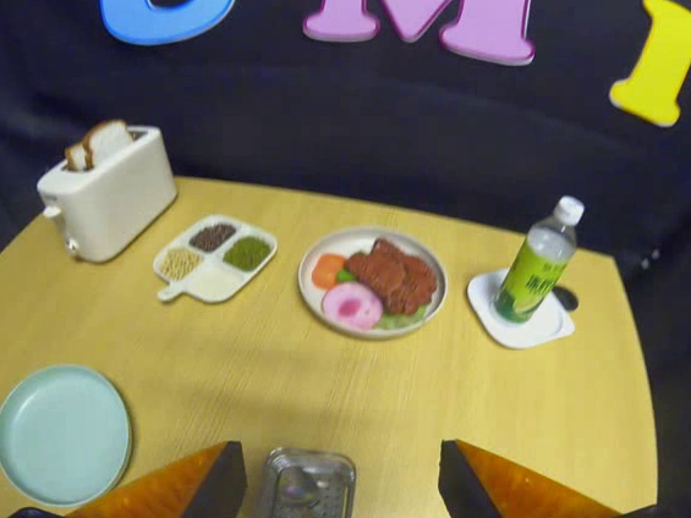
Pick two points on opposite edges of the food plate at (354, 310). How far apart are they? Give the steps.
Actual size: about 20.3 cm
Edges: (300, 264), (442, 300)
Size in pixels = sqrt((442 - 300)^2 + (300 - 264)^2) = 146 px
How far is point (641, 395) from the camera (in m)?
0.412
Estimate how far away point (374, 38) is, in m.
0.467
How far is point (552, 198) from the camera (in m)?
0.643
